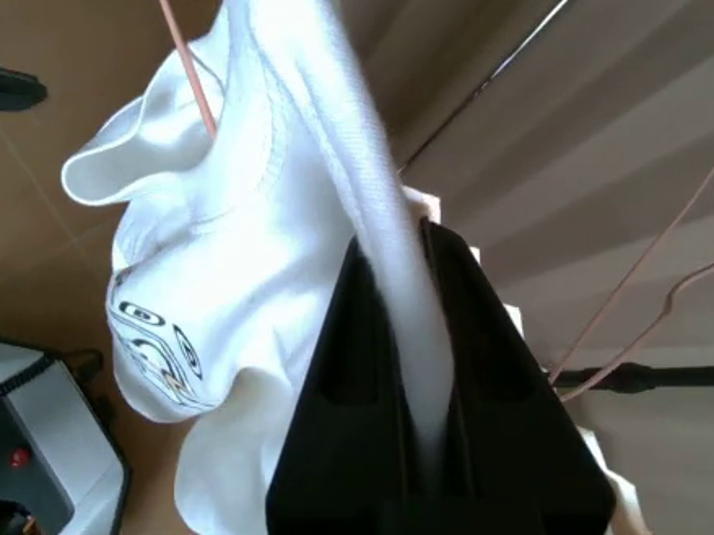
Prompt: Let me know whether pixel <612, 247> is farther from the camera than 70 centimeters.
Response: yes

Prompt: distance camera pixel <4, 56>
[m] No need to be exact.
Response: approx. 1.19 meters

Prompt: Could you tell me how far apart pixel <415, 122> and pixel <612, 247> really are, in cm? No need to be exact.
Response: approx. 56 centimeters

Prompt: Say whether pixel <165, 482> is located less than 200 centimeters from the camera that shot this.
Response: yes

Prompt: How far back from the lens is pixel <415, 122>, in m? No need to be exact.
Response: approx. 1.31 meters

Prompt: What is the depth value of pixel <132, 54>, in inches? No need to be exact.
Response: approx. 51 inches

